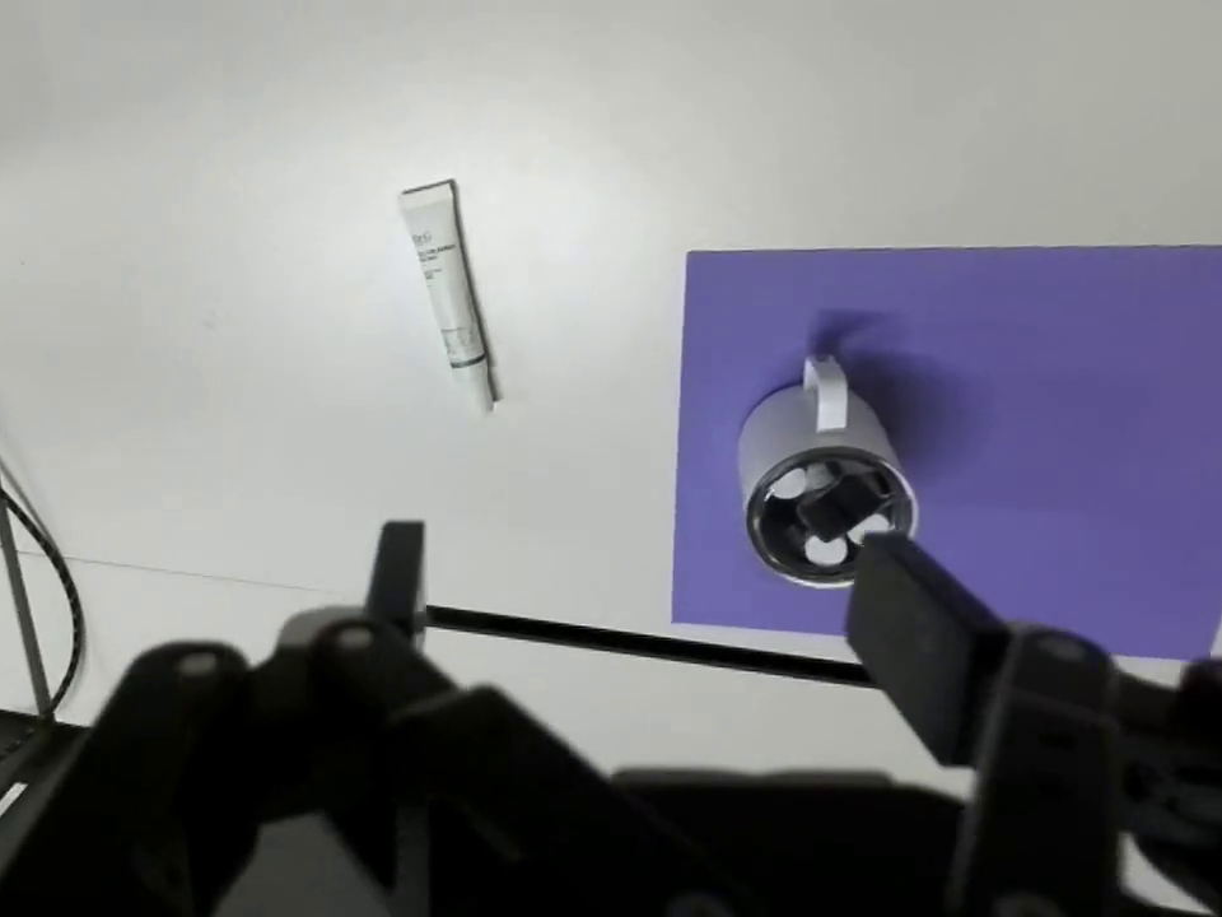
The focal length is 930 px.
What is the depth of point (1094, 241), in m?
0.499
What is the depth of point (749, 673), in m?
0.664
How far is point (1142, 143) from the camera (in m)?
0.477
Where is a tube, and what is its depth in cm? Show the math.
Pixel: (444, 274)
Endpoints: (425, 185), (468, 399)
Size in the image = √((468 - 425)² + (399 - 185)²) = 218 px
Real size ≈ 13.3 cm
Depth = focal length × real size / size in the image = 930 × 13.3 / 218 = 56.7 cm
